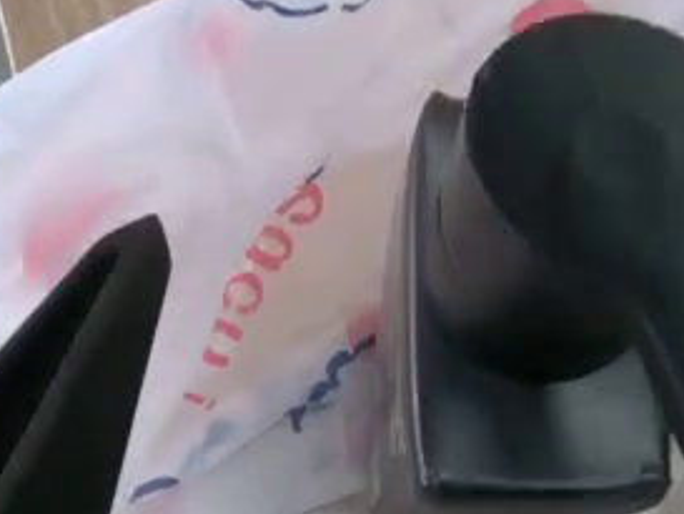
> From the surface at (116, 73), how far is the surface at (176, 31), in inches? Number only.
0.5
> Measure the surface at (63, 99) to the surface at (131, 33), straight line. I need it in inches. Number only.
0.7
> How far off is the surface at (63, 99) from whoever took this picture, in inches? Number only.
5.9
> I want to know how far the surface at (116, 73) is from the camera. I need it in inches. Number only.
6.0
